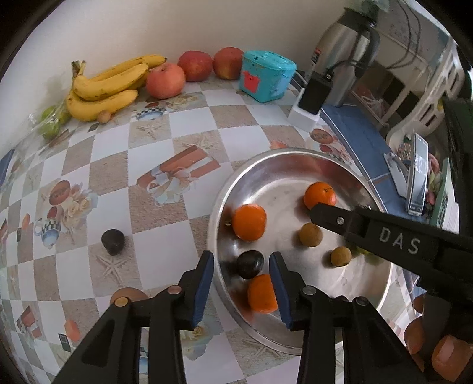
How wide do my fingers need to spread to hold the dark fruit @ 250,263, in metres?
About 0.025m, judging by the image.
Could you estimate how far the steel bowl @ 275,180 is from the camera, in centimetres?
Its depth is about 21.6cm.
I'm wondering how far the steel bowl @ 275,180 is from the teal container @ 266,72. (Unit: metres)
Estimated: 0.187m.
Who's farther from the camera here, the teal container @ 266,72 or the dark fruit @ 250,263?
The farther one is the teal container.
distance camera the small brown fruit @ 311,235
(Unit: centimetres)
18.0cm from the camera.
